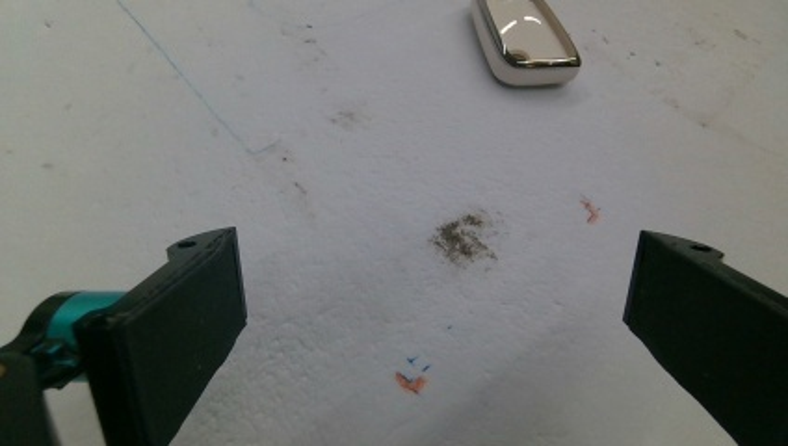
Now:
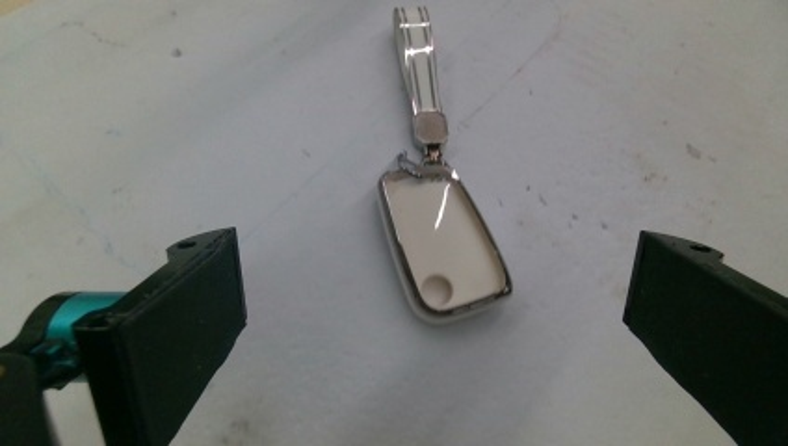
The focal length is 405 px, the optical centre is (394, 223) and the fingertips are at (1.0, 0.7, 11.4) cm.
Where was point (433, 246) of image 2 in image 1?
[516, 35]
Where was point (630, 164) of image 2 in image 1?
[683, 33]
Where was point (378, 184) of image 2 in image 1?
out of view
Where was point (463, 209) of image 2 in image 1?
[544, 16]
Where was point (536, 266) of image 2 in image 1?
[598, 73]
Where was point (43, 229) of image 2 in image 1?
out of view
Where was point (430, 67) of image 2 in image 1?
out of view
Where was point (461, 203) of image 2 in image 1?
[542, 13]
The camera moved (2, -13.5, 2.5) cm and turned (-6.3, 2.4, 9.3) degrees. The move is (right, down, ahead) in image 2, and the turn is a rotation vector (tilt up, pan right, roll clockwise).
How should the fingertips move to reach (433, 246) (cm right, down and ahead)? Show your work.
Match in image 1: (516, 35)
Lens distortion: small
Corrected for the turn = (516, 35) rotated by (6.3, -2.4, -9.3) degrees = (468, -37)
Disparity in y = -37 - 246 = -283 px
Pixels from centre = -37 - 223 = -260 px
Depth = (focal length * move down - pixels from centre * move ahead) / disparity = (405 * (-13.5) - (-260) * 2.5) / (-283) = (-5467.5 - (-650)) / (-283) = -4817.5 / (-283) = 17.0 cm
Right of the camera = (x - centre x) * depth / focal length = (433 - 394) * 17.0 / 405 = 1.6 cm
Down from the camera = (y - centre y) * depth / focal length = (246 - 223) * 17.0 / 405 = 1.0 cm
Offset = (right, down, depth) - fingertips = (1.6, 1.0, 17.0) - (1.0, 0.7, 11.4) = (0.6, 0.3, 5.6) cm
Is that point where the fingertips would close? no
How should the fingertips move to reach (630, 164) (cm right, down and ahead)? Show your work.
Match in image 1: (683, 33)
Lens distortion: small
Corrected for the turn = (683, 33) rotated by (6.3, -2.4, -9.3) degrees = (637, -64)
Disparity in y = -64 - 164 = -228 px
Pixels from centre = -64 - 223 = -287 px
Depth = (focal length * move down - pixels from centre * move ahead) / disparity = (405 * (-13.5) - (-287) * 2.5) / (-228) = (-5467.5 - (-717.5)) / (-228) = -4750 / (-228) = 20.8 cm
Right of the camera ~ 12.3 cm
Down from the camera ~ -3.1 cm
Offset = (right, down, depth) - fingertips = (12.3, -3.1, 20.8) - (1.0, 0.7, 11.4) = (11.3, -3.8, 9.4) cm
Is that point where the fingertips would close? no
